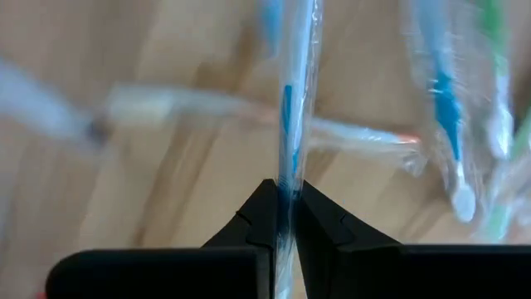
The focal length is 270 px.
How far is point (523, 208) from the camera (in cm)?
20.4
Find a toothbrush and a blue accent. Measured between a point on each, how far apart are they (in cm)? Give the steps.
Toothbrush: at (436, 45), depth ~ 14.7 cm
Blue accent: at (446, 105), depth ~ 16.1 cm
Offset across the image ~ 3.4 cm
Depth offset = 16.1 - 14.7 = 1.4 cm
Total distance = sqrt(offset across the image**2 + depth offset**2) = sqrt(3.4**2 + 1.4**2) = 3.7 cm
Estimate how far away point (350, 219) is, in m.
0.072
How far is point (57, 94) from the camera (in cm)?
14.8
